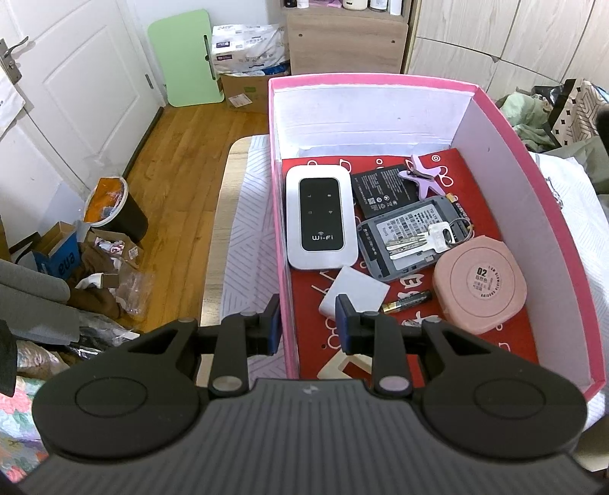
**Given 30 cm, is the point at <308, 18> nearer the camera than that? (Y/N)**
N

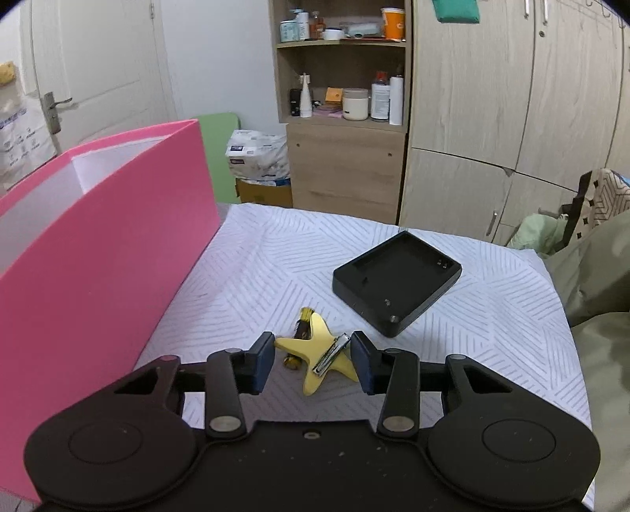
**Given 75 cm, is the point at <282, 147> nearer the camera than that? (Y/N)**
N

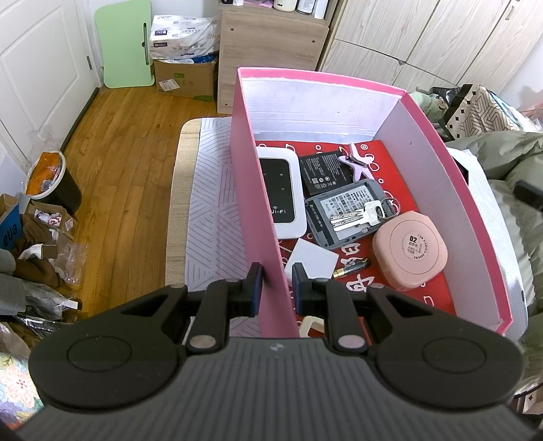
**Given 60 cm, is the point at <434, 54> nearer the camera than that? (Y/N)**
N

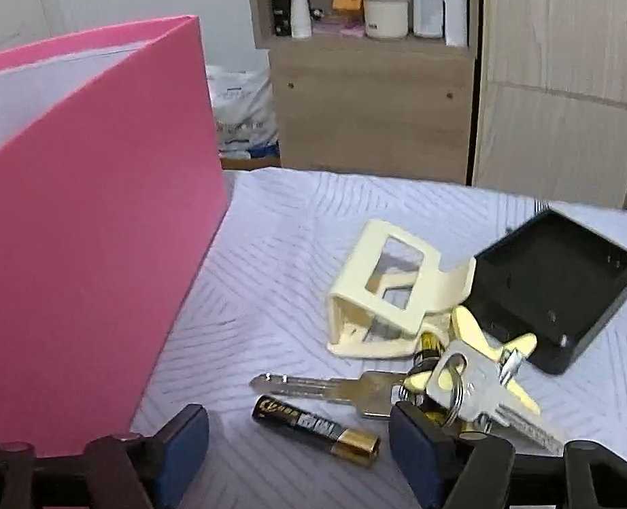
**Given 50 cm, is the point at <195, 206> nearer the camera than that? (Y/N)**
Y

